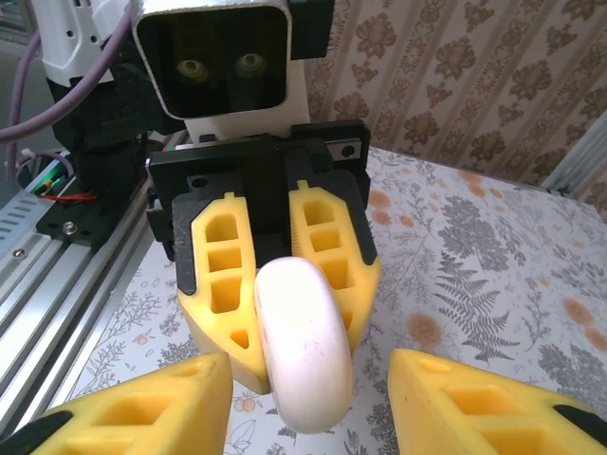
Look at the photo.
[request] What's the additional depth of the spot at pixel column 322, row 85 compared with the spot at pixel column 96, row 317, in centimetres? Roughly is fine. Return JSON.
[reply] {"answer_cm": 33}
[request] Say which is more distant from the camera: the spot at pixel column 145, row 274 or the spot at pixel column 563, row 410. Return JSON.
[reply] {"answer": "spot at pixel column 145, row 274"}
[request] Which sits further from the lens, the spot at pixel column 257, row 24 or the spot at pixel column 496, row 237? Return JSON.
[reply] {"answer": "spot at pixel column 496, row 237"}
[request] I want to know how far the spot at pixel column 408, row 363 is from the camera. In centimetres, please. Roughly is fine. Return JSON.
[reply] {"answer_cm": 8}
